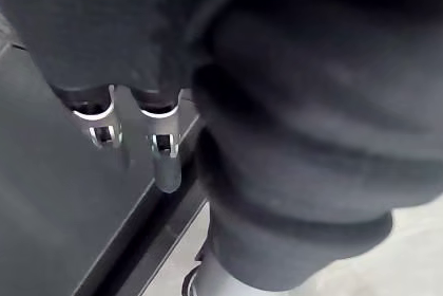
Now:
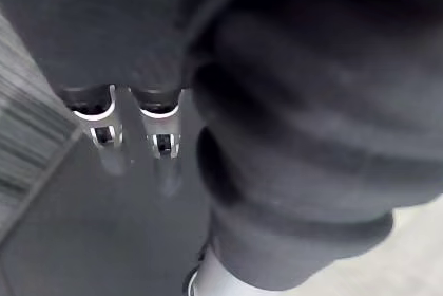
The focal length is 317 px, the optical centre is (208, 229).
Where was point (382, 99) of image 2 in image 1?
on the gripper
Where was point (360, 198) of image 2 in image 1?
on the gripper
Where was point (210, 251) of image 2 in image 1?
on the gripper
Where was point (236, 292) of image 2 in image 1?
on the gripper
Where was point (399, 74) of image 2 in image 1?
on the gripper
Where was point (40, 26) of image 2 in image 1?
on the gripper
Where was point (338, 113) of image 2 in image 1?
on the gripper
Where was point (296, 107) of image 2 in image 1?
on the gripper
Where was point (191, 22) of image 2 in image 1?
on the gripper
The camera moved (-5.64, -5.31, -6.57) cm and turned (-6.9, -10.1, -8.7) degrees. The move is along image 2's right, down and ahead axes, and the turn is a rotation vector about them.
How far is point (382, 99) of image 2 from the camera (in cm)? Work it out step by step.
Match in image 1: it moves with the camera, so can't triangulate
Depth ≈ 5.0 cm
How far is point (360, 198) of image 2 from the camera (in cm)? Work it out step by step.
Match in image 1: it moves with the camera, so can't triangulate
Depth ≈ 6.0 cm
